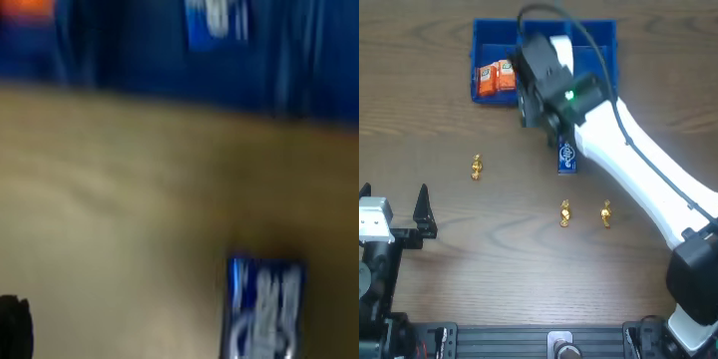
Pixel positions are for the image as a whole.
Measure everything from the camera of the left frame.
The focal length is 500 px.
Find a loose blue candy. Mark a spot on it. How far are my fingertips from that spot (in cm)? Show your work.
Where the fingertips would meet: at (212, 300), depth ≈ 9.9 cm
Loose blue candy: at (262, 332), depth ≈ 22.9 cm
Ahead = object depth - fingertip depth = 22.9 - 9.9 = 13.0 cm
Right of the fingertips ≈ 2.4 cm
Down from the fingertips ≈ 5.5 cm
Total distance = √(ahead² + right² + down²) = √(13.0² + 2.4² + 5.5²) = 14.3 cm
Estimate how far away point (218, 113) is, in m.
0.265
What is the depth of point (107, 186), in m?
0.260
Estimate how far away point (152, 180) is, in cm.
26.1
